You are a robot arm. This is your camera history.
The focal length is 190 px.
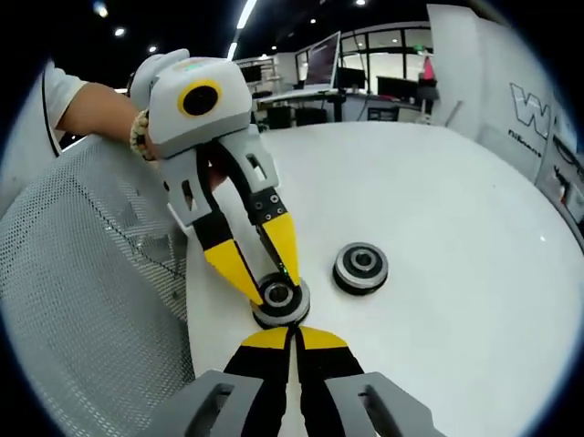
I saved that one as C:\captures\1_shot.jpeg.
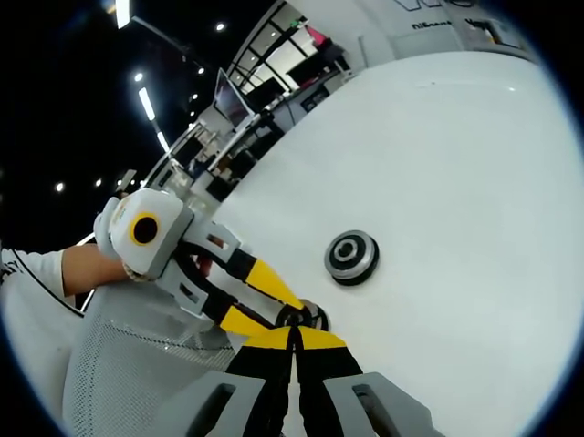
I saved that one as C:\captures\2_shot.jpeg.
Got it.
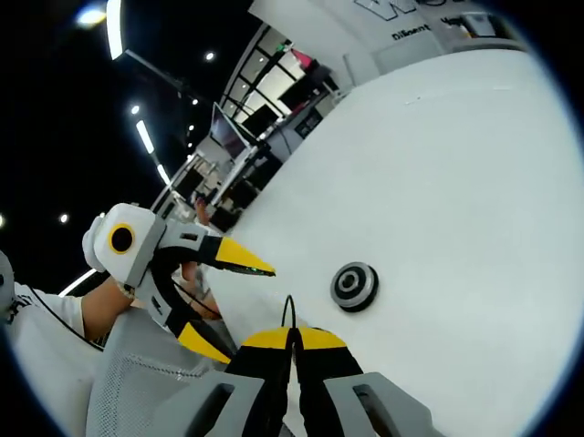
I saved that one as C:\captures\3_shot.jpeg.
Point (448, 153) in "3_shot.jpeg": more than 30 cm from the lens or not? no
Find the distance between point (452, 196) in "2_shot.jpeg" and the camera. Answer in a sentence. Point (452, 196) in "2_shot.jpeg" appears at a camera distance of 12.4 cm.
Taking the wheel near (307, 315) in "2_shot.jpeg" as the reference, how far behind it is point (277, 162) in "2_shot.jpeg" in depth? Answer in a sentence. Relative to the wheel near (307, 315) in "2_shot.jpeg", point (277, 162) in "2_shot.jpeg" is further back by 32.5 cm.
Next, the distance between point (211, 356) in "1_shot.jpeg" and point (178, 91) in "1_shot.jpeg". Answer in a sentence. A straight line from point (211, 356) in "1_shot.jpeg" to point (178, 91) in "1_shot.jpeg" would be 18.0 cm long.
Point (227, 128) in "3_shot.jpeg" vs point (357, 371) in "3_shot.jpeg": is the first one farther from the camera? yes
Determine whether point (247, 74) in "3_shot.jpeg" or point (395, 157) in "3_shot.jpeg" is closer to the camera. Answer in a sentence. Out of point (247, 74) in "3_shot.jpeg" and point (395, 157) in "3_shot.jpeg", closest to the camera is point (395, 157) in "3_shot.jpeg".
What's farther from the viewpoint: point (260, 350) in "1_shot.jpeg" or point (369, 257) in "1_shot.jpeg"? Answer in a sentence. Looking at point (260, 350) in "1_shot.jpeg" and point (369, 257) in "1_shot.jpeg", the one further back is point (369, 257) in "1_shot.jpeg".
